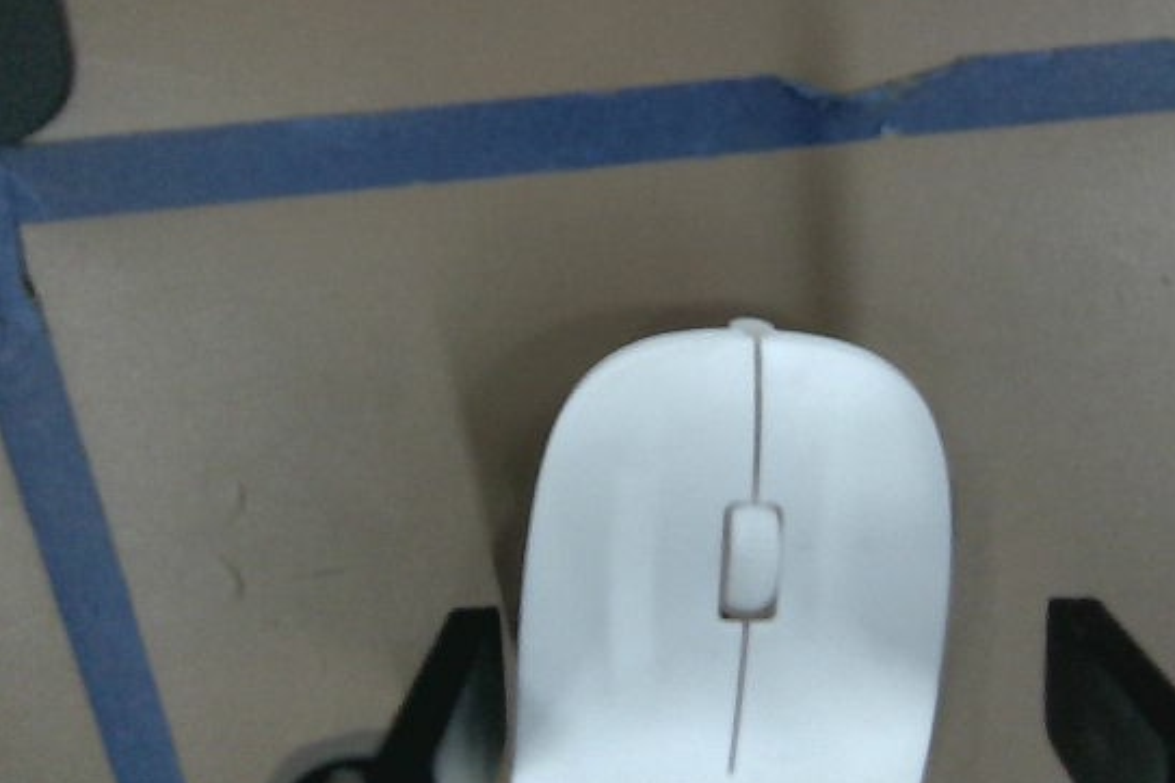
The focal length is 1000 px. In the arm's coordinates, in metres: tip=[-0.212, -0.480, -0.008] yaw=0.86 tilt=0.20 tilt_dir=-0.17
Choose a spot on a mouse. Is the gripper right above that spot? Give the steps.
Mouse: at (736, 574)
Going straight down, the gripper lands at: (771, 641)
Gap right in the picture ≈ -0.009 m
Gap up in the picture ≈ 0.027 m
Picture right, in the arm's axes = (cos(yaw), sin(yaw)) = (cos(0.86), sin(0.86)) = (0.652, 0.758)
Picture up, in the arm's axes = (-sin(yaw), cos(yaw)) = (-0.758, 0.652)
Move = gap right × picture right + gap up × picture up = -0.009 × (0.652, 0.758) + 0.027 × (-0.758, 0.652) = (-0.026, 0.011) m
Goal = tip + move = (-0.212, -0.480) + (-0.026, 0.011) = (-0.238, -0.469) m
Distance to move = √((-0.026)² + 0.011²) = 0.028 m
Lined up (within 0.02 m)? 0.028 ≥ 0.02, so no
